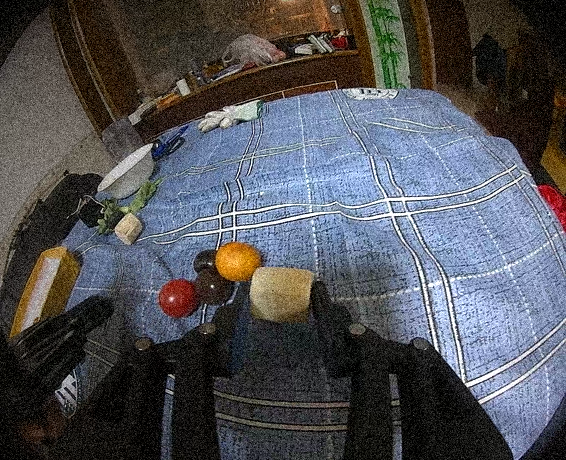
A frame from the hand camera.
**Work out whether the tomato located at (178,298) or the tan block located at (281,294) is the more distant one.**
The tomato is further.

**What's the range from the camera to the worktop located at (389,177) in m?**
It's 0.185 m away.

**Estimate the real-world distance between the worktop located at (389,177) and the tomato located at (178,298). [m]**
About 0.209 m apart.

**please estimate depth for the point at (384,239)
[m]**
Its depth is about 0.145 m.

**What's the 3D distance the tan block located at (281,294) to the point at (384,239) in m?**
It comes to 0.090 m.

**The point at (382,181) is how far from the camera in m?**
I'd estimate 0.184 m.

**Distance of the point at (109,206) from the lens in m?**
Somewhere near 0.292 m.

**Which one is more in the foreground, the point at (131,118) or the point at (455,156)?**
It looks like the point at (455,156) is nearer.

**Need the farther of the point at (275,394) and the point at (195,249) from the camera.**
The point at (195,249) is further away.

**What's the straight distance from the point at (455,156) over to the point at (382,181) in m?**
Around 0.104 m.

